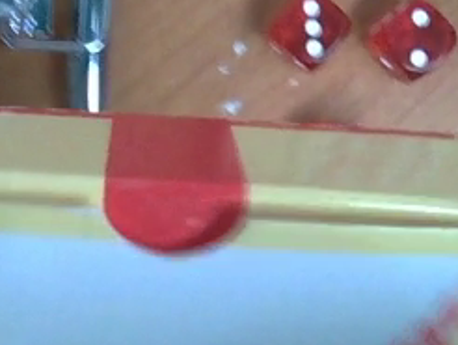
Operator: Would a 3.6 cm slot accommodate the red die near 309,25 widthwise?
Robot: Yes
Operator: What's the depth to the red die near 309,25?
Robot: Estimated at 17.5 cm.
